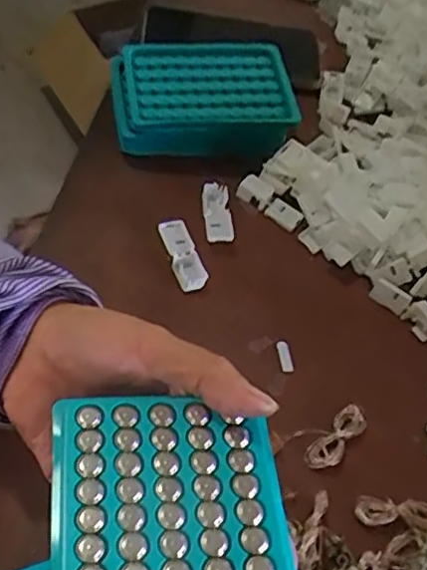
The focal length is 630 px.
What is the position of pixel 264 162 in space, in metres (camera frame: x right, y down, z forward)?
(0.041, -0.099, 0.551)

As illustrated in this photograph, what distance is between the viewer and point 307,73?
0.652 metres

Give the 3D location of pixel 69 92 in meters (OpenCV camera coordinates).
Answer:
(-0.384, -0.499, 1.713)

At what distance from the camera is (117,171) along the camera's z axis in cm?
52.5

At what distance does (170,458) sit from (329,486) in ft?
0.566

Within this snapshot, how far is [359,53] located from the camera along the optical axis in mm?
690

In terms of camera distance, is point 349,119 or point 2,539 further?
point 349,119

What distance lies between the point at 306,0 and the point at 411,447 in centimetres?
51.2

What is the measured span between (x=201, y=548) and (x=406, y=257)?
32.7cm

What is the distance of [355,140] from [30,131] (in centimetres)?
141.9

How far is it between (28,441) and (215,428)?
9.9 centimetres

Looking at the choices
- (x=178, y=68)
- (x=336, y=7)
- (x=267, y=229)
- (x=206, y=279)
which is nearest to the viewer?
(x=206, y=279)

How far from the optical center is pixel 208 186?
518mm

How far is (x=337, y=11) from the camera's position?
72.8cm

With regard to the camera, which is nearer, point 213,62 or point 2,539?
point 2,539

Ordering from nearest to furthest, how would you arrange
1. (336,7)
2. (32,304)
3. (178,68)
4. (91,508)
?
1. (91,508)
2. (32,304)
3. (178,68)
4. (336,7)

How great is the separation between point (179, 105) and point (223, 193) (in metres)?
0.084

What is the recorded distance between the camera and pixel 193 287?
1.512 feet

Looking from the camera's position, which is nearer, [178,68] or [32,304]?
[32,304]

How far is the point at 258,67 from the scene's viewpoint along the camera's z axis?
582 millimetres

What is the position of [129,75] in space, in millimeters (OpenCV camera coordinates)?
(-72, -172, 551)

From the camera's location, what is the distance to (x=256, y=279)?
0.479 m

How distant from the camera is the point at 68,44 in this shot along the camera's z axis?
1.824 meters
